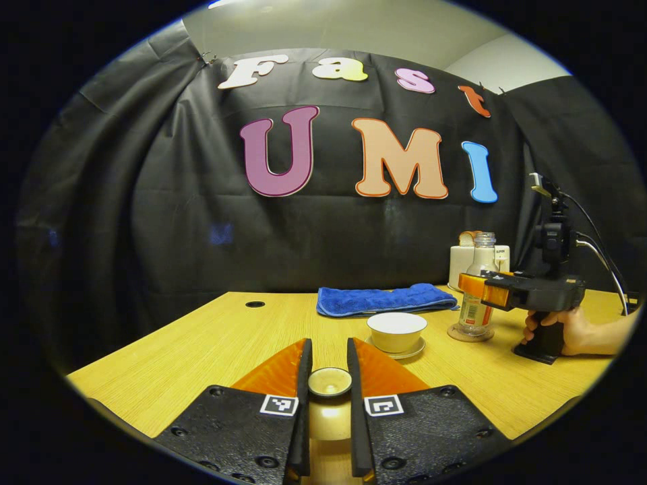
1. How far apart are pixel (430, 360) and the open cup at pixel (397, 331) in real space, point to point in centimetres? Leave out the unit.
7.7
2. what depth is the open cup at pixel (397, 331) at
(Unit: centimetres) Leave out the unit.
24.8
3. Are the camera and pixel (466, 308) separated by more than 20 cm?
Yes.
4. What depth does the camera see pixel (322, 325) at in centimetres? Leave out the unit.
40.4
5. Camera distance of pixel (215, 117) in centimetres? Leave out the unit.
60.7
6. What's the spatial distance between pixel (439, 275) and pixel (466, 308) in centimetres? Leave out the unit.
42.1
